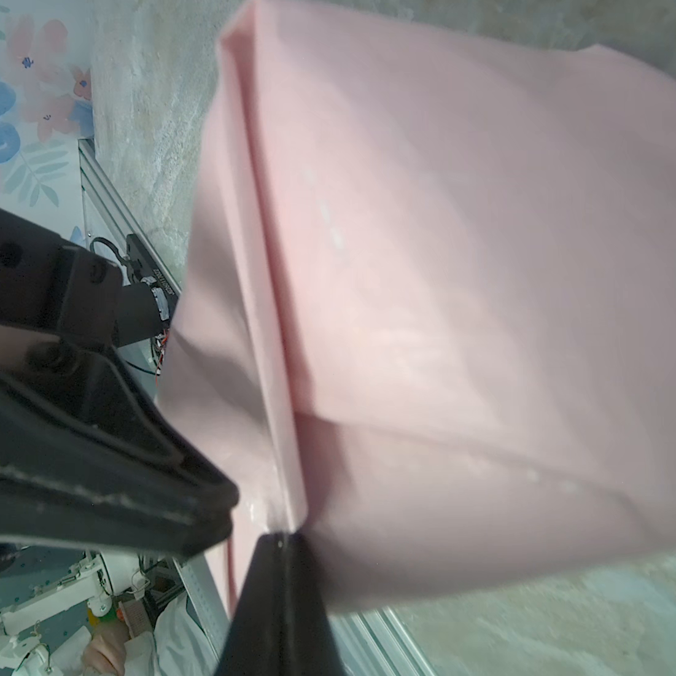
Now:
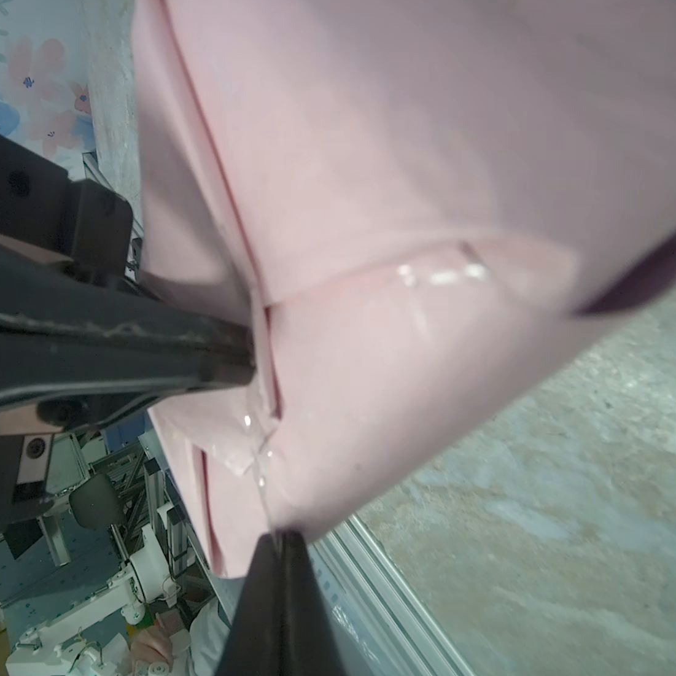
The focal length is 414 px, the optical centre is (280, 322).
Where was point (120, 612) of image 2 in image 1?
[85, 603]
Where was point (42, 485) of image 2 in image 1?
moved
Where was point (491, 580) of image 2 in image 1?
[475, 612]
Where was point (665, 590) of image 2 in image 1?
[644, 640]
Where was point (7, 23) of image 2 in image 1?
[10, 0]
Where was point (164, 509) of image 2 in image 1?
hidden
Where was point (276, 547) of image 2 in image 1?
on the gripper
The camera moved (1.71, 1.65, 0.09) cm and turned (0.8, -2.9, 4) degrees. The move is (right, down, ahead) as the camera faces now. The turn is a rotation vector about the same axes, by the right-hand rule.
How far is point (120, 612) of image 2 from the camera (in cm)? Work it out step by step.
Same point in image 1: (85, 603)
Lens distortion: small, but non-square pixels can throw off triangulation
Estimated depth ≈ 97.8 cm
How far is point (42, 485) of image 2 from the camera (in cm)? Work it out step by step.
Same point in image 1: it moved, so can't triangulate
Estimated depth ≈ 13.1 cm
